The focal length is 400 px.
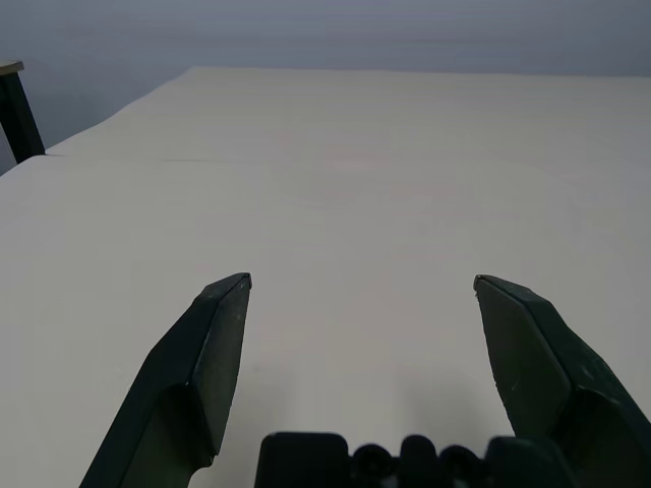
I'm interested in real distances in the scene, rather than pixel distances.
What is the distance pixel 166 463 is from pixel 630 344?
215 millimetres

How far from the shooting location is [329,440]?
0.06 metres

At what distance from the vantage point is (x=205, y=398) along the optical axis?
8.2 cm

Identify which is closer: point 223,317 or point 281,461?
point 281,461

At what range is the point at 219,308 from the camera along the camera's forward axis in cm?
9.9

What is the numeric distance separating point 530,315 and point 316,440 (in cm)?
5.9

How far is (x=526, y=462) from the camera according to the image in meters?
0.06

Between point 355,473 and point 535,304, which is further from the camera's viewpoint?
point 535,304

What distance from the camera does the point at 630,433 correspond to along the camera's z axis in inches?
2.58

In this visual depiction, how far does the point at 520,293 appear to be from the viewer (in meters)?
0.10

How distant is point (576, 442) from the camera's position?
0.247 feet

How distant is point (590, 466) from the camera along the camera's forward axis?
0.237ft

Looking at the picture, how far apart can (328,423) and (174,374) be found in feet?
0.31

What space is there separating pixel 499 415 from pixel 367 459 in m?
0.12

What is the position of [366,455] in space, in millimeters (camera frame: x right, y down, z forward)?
(6, 33, 63)

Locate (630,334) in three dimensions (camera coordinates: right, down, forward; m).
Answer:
(0.152, 0.044, 0.199)

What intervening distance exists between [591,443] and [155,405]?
0.08 m

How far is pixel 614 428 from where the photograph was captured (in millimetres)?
68

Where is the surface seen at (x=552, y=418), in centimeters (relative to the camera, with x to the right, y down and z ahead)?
(4.4, 3.4, 7.8)

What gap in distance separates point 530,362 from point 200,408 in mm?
71

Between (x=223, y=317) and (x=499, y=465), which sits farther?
(x=223, y=317)
